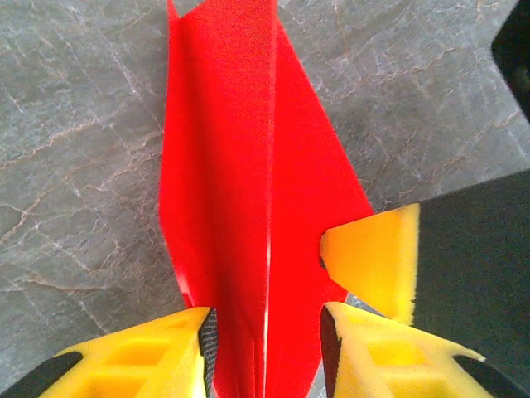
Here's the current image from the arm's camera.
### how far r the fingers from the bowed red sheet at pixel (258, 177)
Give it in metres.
About 0.055 m

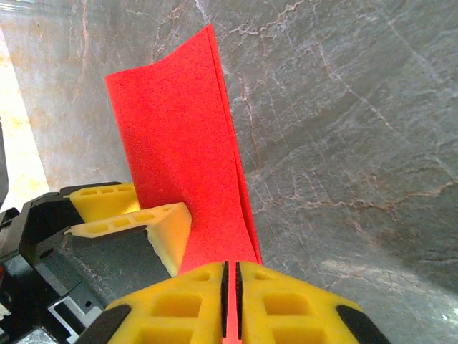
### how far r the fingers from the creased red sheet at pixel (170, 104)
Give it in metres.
About 0.100 m

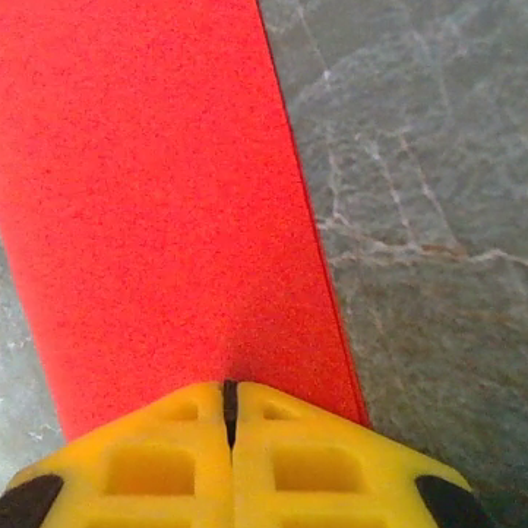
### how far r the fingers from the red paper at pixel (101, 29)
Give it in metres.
About 0.066 m

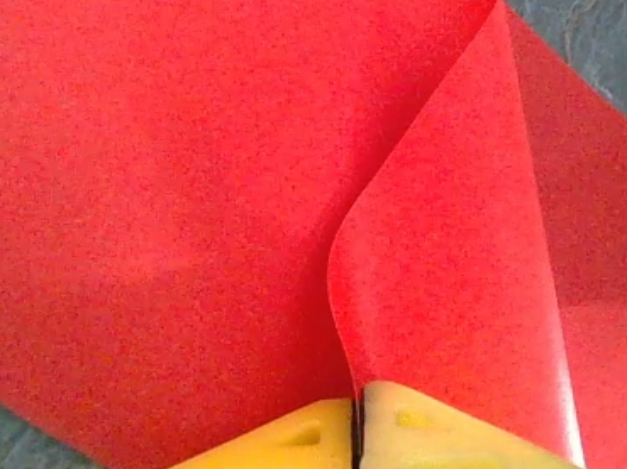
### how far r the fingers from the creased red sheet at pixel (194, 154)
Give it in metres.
About 0.045 m

